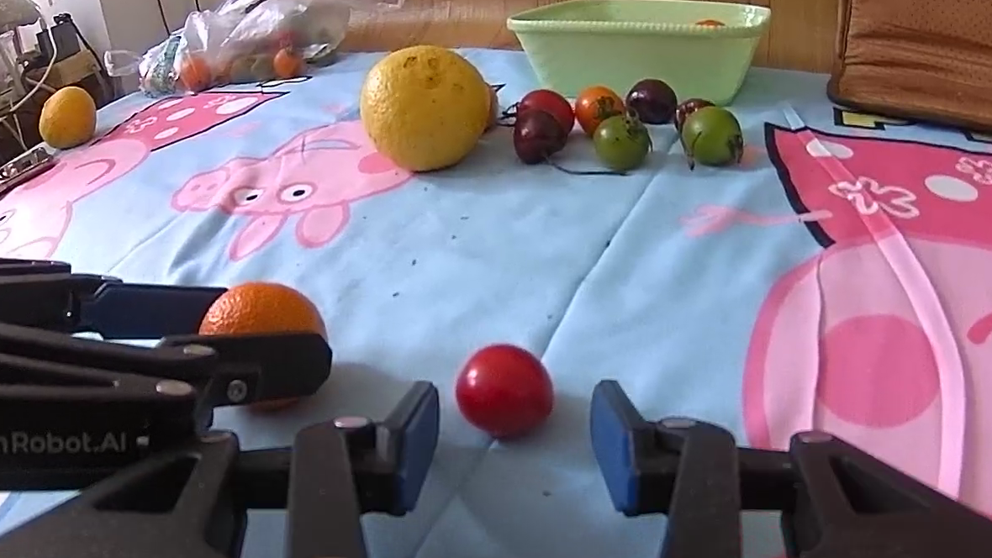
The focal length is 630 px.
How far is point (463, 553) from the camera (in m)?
0.135
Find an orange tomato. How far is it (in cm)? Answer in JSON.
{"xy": [594, 104], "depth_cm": 32.0}
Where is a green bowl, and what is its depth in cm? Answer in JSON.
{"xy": [613, 44], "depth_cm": 36.7}
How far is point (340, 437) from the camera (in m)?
0.087
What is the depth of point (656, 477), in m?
0.089
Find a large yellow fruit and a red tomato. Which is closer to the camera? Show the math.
Large yellow fruit: at (422, 101), depth ≈ 29.4 cm
Red tomato: at (506, 397), depth ≈ 14.9 cm
Depths: 14.9 < 29.4
Closer: red tomato
